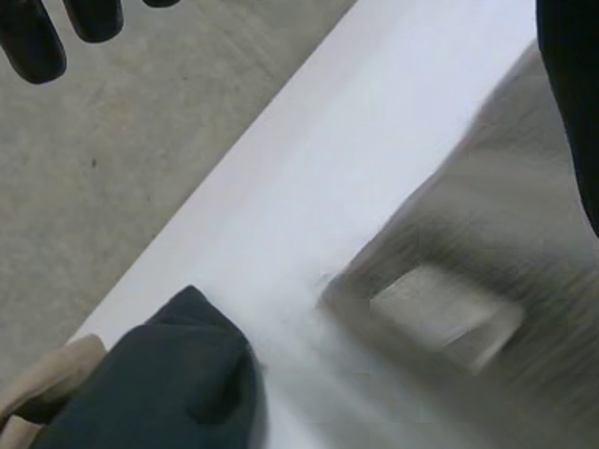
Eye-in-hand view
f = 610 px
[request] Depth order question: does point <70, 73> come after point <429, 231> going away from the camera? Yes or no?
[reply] Yes.
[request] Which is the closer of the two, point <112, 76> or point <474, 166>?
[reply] point <474, 166>
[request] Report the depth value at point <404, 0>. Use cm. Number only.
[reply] 54.9
